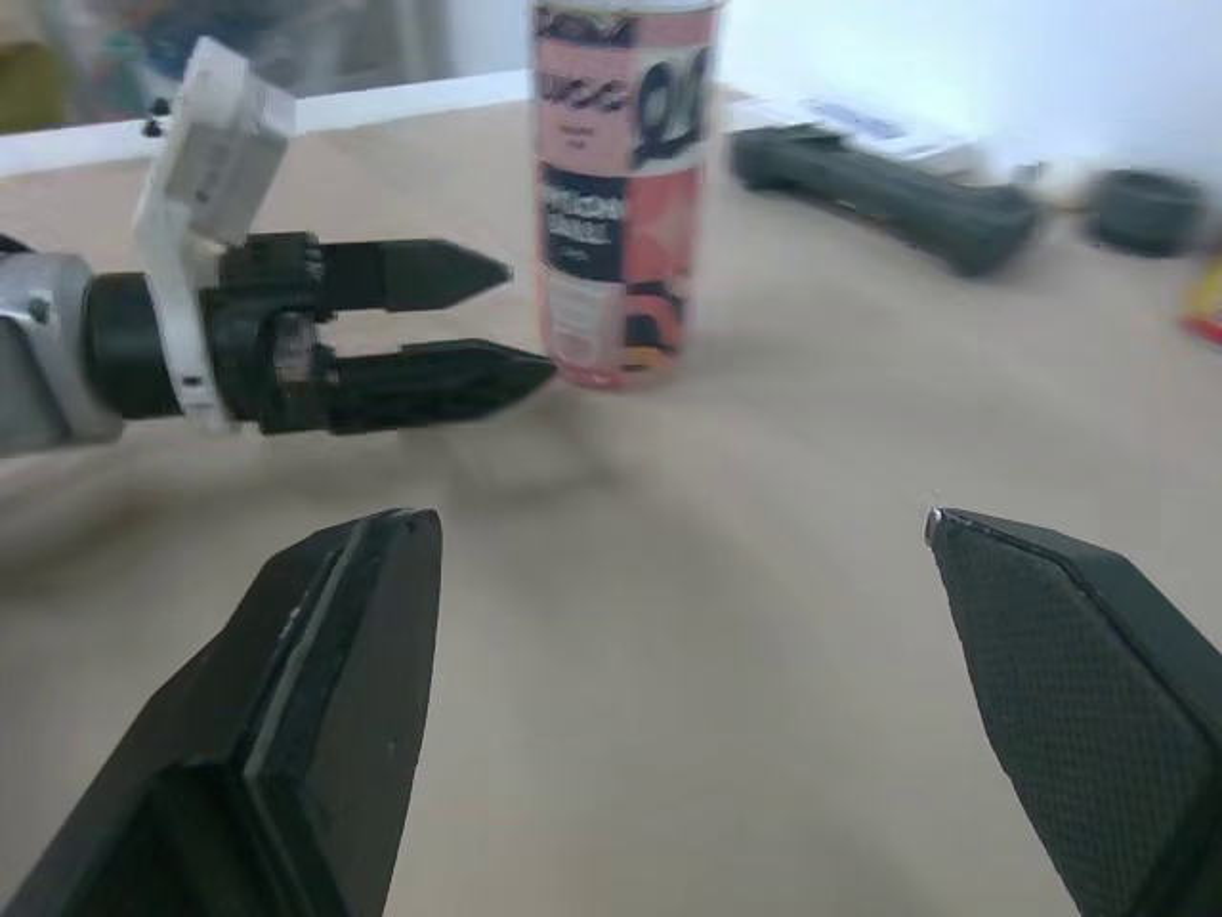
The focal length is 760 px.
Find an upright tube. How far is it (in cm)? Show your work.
Position in the image: (625, 193)
Edge pixels: (537, 194), (701, 194)
Apparent size = 701 - 537 = 164 px
Real size ≈ 6.4 cm
Distance = focal length * real size / apparent size = 760 * 6.4 / 164 = 29.7 cm
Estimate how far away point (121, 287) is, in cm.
23.3
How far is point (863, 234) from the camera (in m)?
0.47
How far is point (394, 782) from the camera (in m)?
0.08
